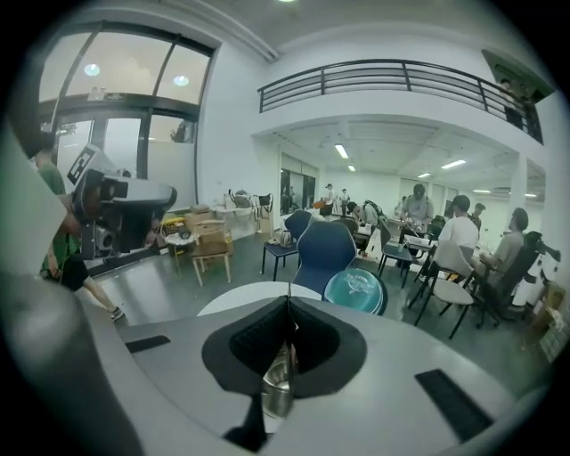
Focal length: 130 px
| deeper of point <356, 167> and point <394, 224> | Point <356, 167>. |
| farther from lens, point <265, 151> or point <304, 247> | Point <265, 151>. |
| point <410, 191> z-depth | 490 cm. |
| depth diff point <280, 180> - point <256, 205> | 199 cm. |
